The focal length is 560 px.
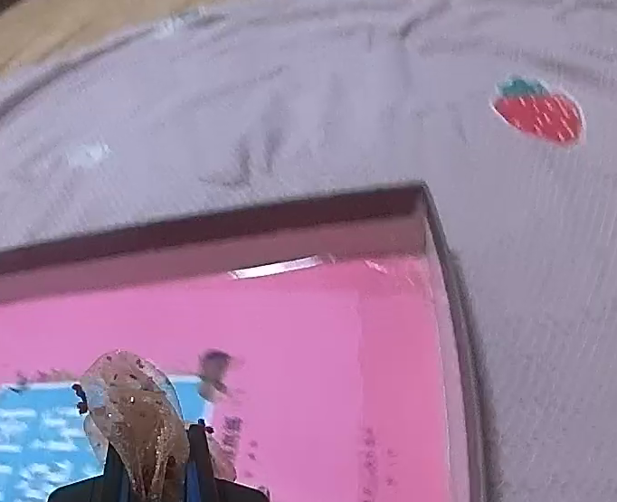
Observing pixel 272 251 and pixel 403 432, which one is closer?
pixel 403 432

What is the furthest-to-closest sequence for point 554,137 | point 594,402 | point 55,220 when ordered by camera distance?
point 55,220 → point 554,137 → point 594,402

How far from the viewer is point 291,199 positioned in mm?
251

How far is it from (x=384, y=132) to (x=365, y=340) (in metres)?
0.146

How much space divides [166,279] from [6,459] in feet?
0.395

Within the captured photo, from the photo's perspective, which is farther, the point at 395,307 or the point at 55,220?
the point at 55,220

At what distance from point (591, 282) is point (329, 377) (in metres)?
0.124

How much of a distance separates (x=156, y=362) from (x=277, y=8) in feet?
1.262

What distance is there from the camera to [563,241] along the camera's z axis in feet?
0.798

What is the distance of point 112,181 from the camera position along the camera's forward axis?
35.1 cm

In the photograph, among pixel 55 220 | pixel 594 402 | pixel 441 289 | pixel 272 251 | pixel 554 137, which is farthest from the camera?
pixel 55 220

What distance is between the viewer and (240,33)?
476 millimetres

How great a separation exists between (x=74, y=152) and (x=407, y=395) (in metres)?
0.311

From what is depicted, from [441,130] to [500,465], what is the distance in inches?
7.83

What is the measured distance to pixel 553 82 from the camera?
1.094 ft

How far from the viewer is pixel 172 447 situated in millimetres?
111

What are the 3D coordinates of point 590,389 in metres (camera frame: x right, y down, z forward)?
(0.113, 0.048, 0.191)

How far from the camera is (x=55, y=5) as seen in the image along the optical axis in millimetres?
875

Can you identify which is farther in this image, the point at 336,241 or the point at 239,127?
the point at 239,127

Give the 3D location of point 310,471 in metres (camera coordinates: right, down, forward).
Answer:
(0.003, 0.079, 0.191)

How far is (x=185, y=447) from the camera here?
113 millimetres

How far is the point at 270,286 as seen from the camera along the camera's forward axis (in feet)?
0.859

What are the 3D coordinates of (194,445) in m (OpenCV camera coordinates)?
(-0.023, 0.041, 0.110)
